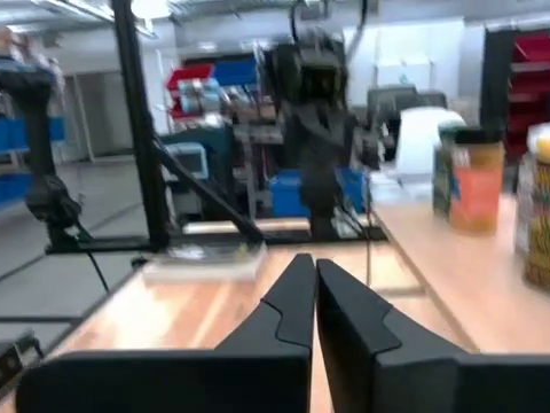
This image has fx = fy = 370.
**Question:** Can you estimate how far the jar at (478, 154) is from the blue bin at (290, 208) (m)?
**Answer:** 1.964m

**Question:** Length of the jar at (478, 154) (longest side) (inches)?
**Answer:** 4.2in

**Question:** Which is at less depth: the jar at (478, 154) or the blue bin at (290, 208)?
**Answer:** The jar

